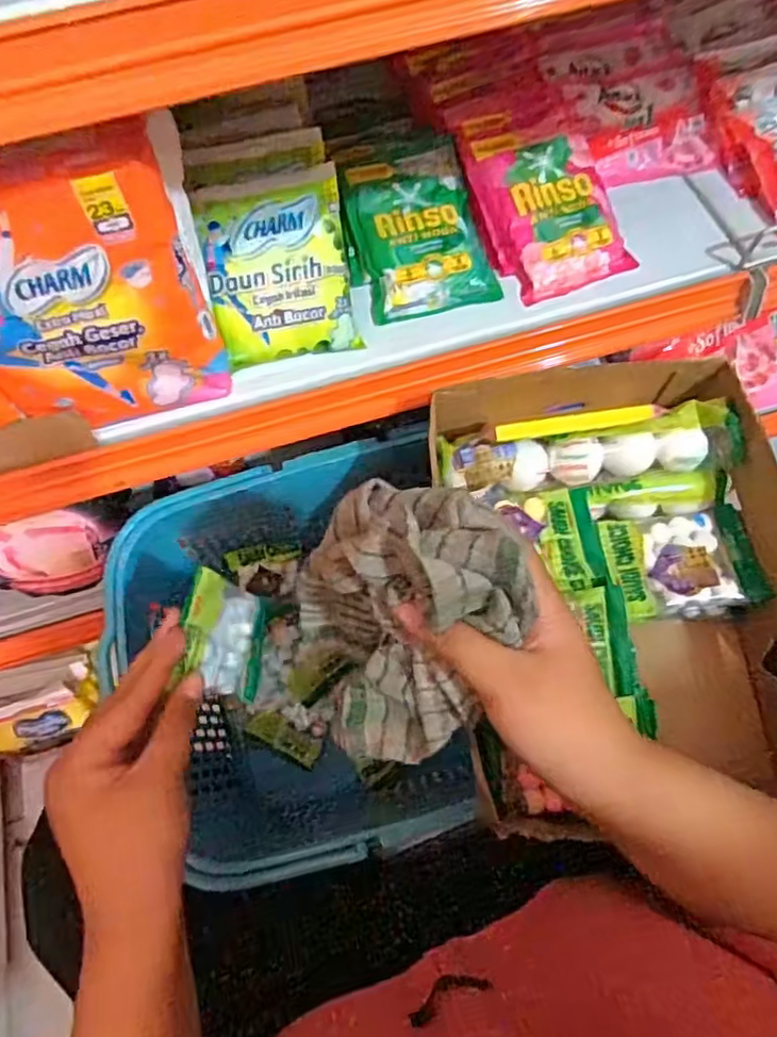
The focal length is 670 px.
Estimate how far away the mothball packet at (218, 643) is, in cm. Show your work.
Edges: (222, 575), (209, 695)
True span ≈ 7.5 cm
Apparent span = √((222 - 209)² + (695 - 575)²) = 121 px
Distance from the camera = focal length · true span / apparent span = 670 · 7.5 / 121 = 41.5 cm
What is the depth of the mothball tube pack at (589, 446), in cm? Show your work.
Edges: (441, 467), (740, 429)
True span ≈ 20.5 cm
Apparent span = √((740 - 441)² + (467 - 429)²) = 301 px
Distance from the camera = focal length · true span / apparent span = 670 · 20.5 / 301 = 45.6 cm
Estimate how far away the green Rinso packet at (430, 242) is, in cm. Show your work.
Edges: (387, 142), (439, 313)
True span ≈ 13.7 cm
Apparent span = √((439 - 387)² + (313 - 142)²) = 179 px
Distance from the camera = focal length · true span / apparent span = 670 · 13.7 / 179 = 51.3 cm
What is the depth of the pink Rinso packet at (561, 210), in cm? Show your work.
Edges: (477, 145), (546, 301)
True span ≈ 12.7 cm
Apparent span = √((546 - 477)² + (301 - 145)²) = 171 px
Distance from the camera = focal length · true span / apparent span = 670 · 12.7 / 171 = 49.8 cm
